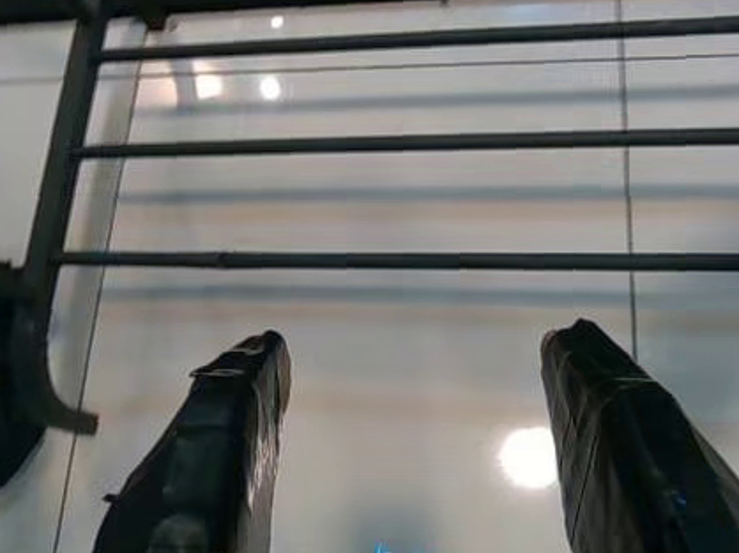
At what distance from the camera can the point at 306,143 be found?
25.51 inches

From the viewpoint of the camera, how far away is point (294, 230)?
0.751 meters

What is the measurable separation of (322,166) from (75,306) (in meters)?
0.312

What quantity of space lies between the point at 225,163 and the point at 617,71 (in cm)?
43.1

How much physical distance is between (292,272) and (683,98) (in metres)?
0.436

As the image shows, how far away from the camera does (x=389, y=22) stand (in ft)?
2.634

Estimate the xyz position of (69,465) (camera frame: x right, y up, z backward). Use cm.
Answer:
(-31.2, -19.7, -72.4)

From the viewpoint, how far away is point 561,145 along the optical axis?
0.619 meters

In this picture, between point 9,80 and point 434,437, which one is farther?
point 9,80

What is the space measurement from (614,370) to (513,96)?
0.707 meters

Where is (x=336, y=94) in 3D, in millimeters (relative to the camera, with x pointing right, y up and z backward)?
(-38, 203, -790)

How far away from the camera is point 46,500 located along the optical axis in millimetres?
718

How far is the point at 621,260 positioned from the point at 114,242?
0.528 meters

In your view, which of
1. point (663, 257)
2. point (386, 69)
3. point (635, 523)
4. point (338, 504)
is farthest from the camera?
point (386, 69)

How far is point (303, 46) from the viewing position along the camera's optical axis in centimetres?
66.9

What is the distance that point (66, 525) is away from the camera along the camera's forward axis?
70.8cm

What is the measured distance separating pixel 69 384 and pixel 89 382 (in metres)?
0.022

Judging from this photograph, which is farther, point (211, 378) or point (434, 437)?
point (434, 437)

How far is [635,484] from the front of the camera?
0.072 m

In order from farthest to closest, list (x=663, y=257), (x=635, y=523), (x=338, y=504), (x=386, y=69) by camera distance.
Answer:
1. (x=386, y=69)
2. (x=338, y=504)
3. (x=663, y=257)
4. (x=635, y=523)

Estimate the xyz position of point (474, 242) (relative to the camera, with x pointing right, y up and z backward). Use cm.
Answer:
(10.4, 3.3, -71.5)

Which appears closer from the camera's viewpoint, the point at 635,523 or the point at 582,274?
the point at 635,523

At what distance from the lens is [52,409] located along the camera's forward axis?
2.136 feet
